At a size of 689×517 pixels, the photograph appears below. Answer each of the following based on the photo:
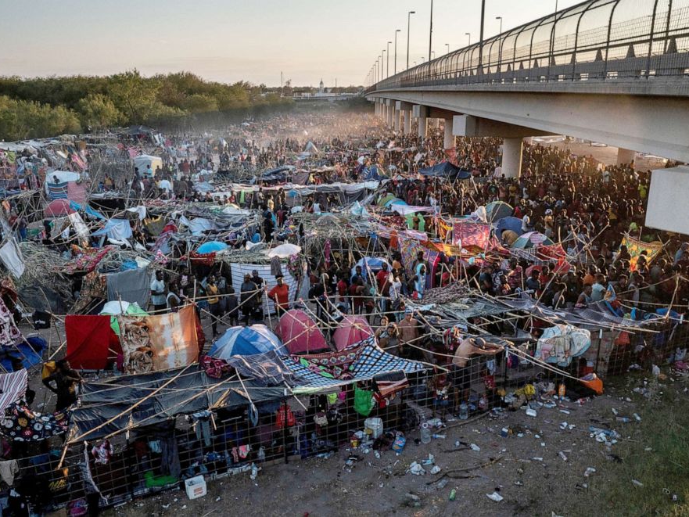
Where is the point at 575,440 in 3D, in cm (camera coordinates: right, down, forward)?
(343, 271, 868)

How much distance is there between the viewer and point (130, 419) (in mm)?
7208

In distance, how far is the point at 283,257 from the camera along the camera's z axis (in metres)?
13.4

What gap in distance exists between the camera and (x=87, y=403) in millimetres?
7484

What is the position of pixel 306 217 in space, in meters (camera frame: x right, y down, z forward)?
(-1.17, -1.26, 17.54)

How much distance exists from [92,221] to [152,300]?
281 inches

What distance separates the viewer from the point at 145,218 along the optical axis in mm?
18840

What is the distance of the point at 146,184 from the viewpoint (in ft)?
89.2

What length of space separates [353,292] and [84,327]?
5407 mm

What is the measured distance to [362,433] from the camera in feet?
28.6

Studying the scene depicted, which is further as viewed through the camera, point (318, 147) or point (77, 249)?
point (318, 147)

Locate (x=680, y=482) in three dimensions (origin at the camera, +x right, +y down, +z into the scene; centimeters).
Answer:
(432, 289, 755)

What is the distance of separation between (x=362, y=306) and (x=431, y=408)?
3.41 m

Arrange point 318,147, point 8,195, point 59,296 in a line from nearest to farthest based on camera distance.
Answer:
point 59,296, point 8,195, point 318,147

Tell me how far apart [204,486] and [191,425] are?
3.80ft

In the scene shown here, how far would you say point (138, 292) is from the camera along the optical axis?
1284cm

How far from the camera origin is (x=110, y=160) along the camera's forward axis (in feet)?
106

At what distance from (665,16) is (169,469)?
37.9 feet

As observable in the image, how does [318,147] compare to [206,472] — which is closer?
[206,472]

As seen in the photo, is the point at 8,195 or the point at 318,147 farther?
the point at 318,147

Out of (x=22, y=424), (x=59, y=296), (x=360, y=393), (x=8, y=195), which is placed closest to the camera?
(x=22, y=424)

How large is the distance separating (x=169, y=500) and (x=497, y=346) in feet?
17.4

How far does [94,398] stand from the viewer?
24.9 feet
